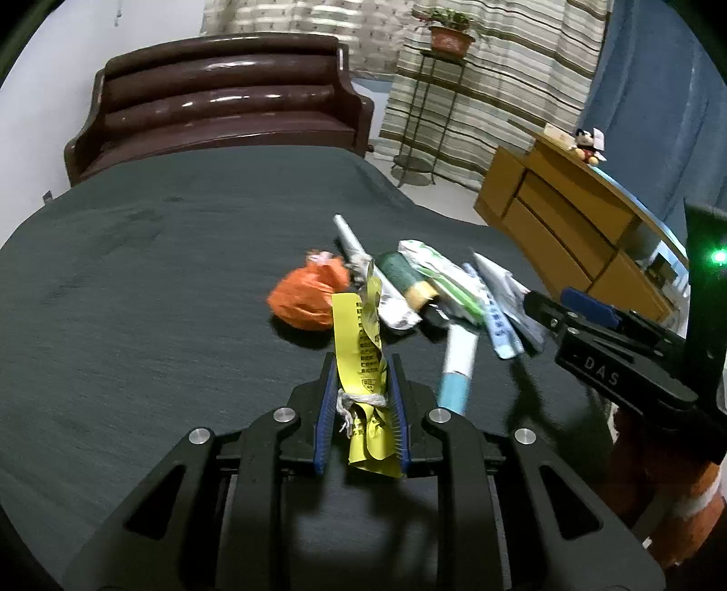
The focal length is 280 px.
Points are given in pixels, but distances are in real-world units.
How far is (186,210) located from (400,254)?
0.711 feet

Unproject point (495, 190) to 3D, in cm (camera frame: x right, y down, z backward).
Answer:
(77.2, -61.1, -144.5)

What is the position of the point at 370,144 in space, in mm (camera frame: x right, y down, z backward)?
(46, -1212, -2040)

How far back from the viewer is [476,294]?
0.619 feet

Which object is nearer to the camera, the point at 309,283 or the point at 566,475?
the point at 566,475

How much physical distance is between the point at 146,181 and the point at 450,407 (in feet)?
1.513

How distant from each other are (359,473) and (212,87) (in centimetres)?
208.2

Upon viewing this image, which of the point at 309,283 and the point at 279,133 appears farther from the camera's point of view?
the point at 279,133

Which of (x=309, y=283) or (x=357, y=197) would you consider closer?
(x=309, y=283)

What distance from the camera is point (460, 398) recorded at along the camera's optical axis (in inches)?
5.50

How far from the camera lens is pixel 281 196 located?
1.029ft

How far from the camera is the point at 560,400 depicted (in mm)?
161

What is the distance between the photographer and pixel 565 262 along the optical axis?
101.7cm

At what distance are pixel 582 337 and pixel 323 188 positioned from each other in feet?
1.092

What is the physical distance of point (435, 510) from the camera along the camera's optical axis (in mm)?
108

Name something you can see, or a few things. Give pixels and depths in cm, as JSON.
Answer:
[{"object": "cloth-covered table", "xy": [136, 282], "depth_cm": 16.6}]

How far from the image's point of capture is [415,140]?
1770mm

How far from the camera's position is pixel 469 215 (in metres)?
1.621
